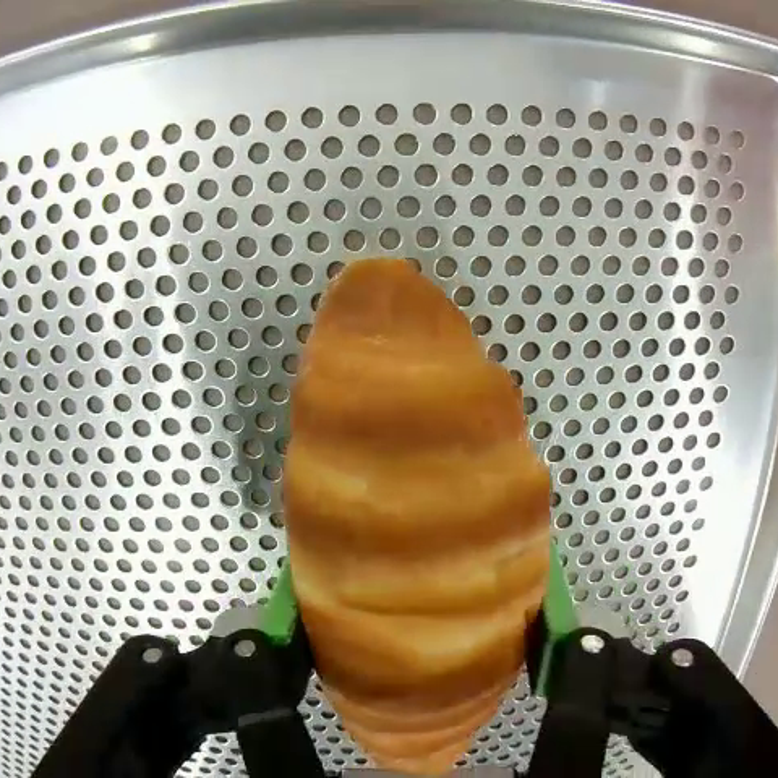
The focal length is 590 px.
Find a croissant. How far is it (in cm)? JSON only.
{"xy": [417, 487], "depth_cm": 10.1}
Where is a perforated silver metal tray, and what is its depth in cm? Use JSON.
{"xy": [136, 201], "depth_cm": 12.0}
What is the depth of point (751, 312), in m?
0.142
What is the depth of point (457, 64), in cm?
11.6
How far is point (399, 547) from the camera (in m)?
0.101
